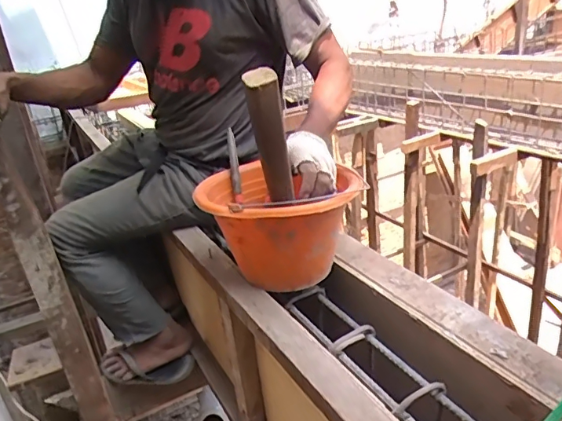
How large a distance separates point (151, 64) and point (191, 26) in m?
0.207

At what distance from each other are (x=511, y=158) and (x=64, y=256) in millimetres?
1987

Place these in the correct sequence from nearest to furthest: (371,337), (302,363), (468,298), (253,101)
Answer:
(253,101) → (302,363) → (371,337) → (468,298)

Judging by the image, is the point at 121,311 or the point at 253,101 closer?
the point at 253,101

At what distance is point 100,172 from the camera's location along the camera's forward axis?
45.83 inches

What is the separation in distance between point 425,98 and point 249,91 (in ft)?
7.496

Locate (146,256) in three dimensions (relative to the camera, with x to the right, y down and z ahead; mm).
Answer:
(-320, 109, 1135)

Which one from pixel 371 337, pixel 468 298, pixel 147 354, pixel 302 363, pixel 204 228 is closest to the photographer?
pixel 302 363

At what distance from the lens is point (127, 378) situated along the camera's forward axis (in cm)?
119.6

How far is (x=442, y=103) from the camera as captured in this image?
8.483 ft

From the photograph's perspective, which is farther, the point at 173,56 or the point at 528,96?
the point at 528,96

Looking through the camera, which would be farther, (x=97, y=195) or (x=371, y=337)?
(x=97, y=195)

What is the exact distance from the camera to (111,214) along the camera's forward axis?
1.002m

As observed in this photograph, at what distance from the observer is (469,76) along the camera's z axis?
2395mm

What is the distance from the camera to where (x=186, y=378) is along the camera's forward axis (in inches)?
47.36

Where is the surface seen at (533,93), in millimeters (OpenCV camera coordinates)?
(1143, -528, 2164)

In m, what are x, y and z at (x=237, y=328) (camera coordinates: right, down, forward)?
(-0.076, 0.205, 0.830)

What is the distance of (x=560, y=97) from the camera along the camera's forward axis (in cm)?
207.8

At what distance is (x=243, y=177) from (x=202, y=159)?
155 mm

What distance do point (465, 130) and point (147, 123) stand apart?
1.716m

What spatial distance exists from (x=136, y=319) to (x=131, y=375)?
0.165m

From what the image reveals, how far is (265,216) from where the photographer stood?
65.5 cm

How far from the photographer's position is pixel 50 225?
1.030 meters
